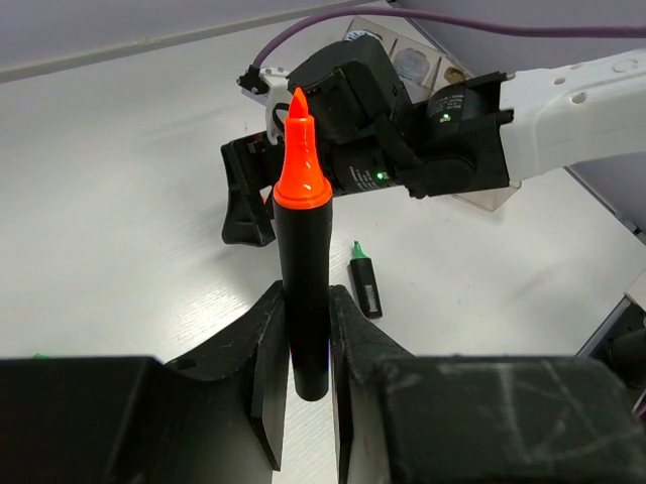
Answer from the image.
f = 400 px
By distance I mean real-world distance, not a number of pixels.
The spot at pixel (36, 17) lies at a distance from the spot at pixel (363, 239) of about 51 cm.
Looking through the camera, the spot at pixel (36, 17) is about 50 cm away.
The vector from the spot at pixel (605, 116) to the spot at pixel (74, 310) has a length of 46 cm.
Seen from the camera, of the spot at pixel (363, 239) and the spot at pixel (605, 116) the further one is the spot at pixel (363, 239).
